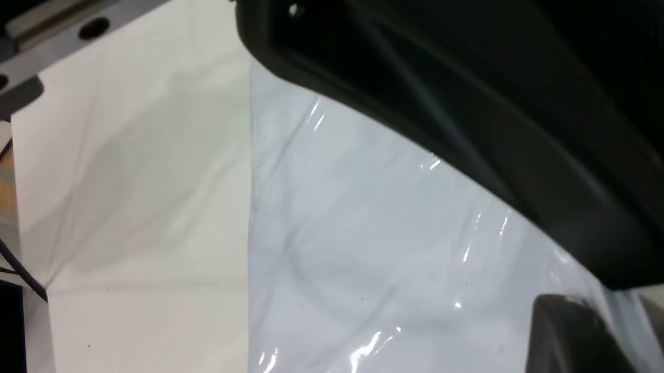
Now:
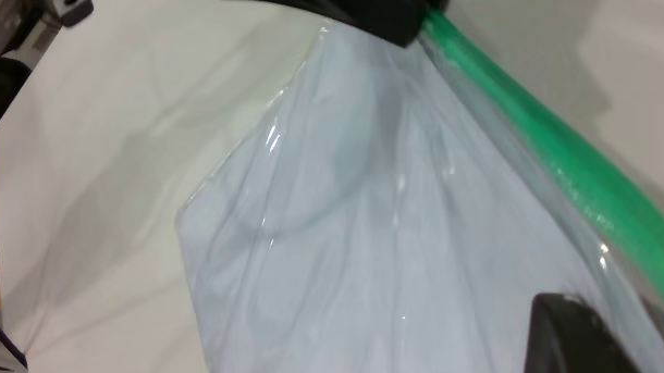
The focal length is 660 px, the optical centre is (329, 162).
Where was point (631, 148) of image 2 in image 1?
out of view
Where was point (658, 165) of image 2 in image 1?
out of view
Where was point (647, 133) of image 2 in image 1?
out of view
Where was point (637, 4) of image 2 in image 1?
out of view
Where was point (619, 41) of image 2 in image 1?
out of view
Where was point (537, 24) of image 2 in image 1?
out of view
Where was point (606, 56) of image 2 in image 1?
out of view
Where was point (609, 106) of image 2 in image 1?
out of view
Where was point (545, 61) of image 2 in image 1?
out of view
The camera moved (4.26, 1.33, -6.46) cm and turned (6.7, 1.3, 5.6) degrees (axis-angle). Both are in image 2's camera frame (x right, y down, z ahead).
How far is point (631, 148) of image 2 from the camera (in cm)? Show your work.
Same point in image 1: out of view, so can't triangulate
Depth ≈ 21.5 cm
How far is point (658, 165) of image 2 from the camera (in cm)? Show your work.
Same point in image 1: out of view, so can't triangulate
Depth ≈ 20.7 cm
